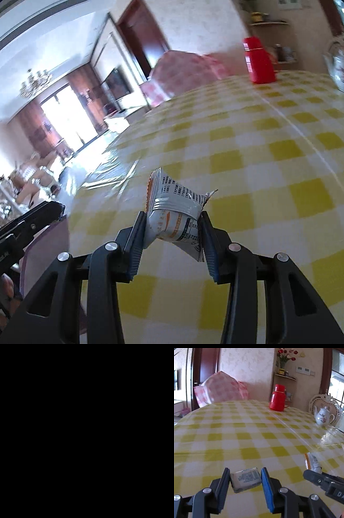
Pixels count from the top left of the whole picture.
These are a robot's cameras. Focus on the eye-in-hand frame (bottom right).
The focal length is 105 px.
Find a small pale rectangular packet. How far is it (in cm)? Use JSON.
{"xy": [246, 480], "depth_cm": 11.4}
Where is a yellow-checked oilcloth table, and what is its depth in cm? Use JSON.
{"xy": [246, 438], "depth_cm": 41.6}
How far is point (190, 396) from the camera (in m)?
2.318
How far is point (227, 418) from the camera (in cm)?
59.1
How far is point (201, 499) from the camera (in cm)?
6.7
